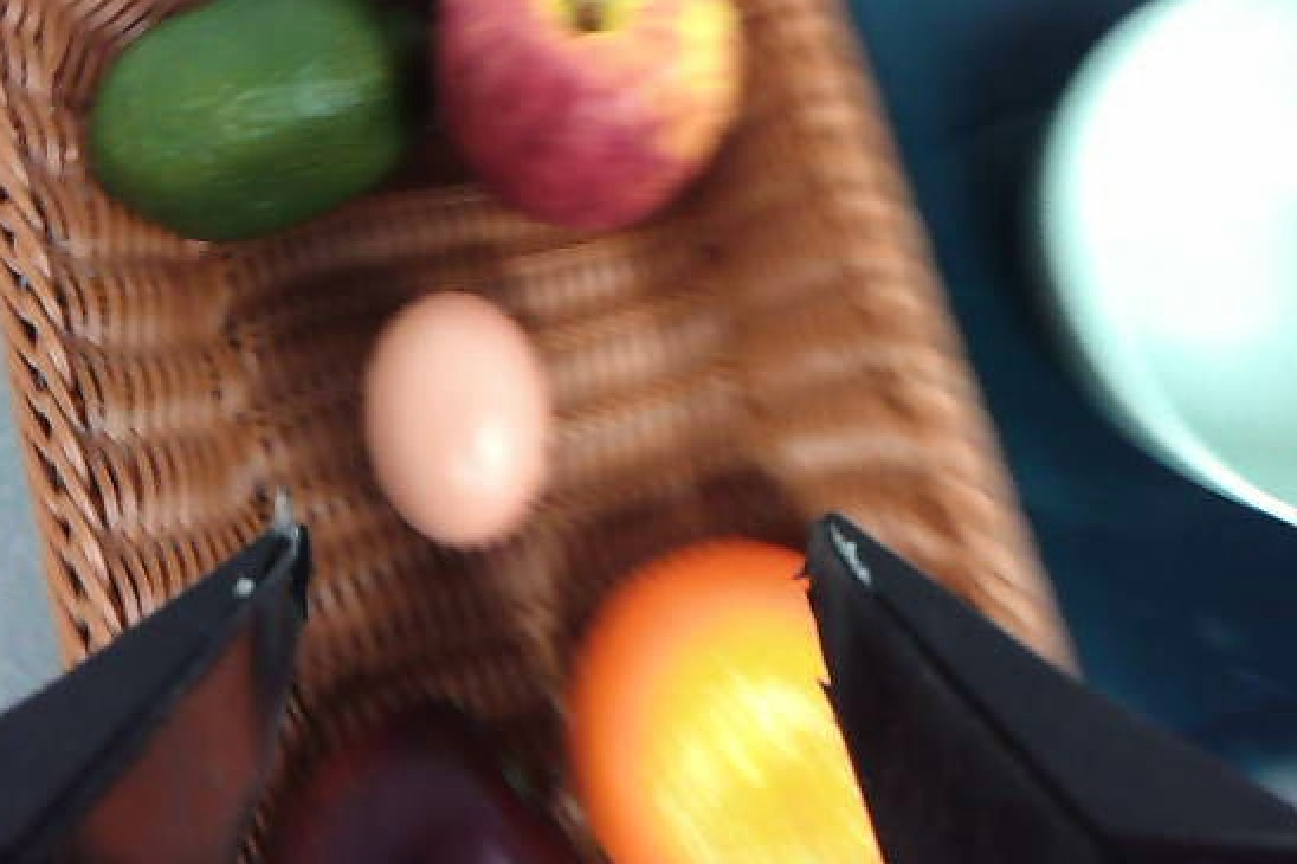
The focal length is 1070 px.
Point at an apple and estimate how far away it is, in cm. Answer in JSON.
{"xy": [590, 46], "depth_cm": 23.1}
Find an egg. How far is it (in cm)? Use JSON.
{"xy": [457, 396], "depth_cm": 24.7}
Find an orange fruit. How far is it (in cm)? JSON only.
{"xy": [711, 758], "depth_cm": 21.7}
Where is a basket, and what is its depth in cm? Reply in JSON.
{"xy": [753, 353], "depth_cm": 28.5}
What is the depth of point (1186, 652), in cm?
29.2
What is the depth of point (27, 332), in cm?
23.3
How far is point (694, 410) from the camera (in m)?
0.29
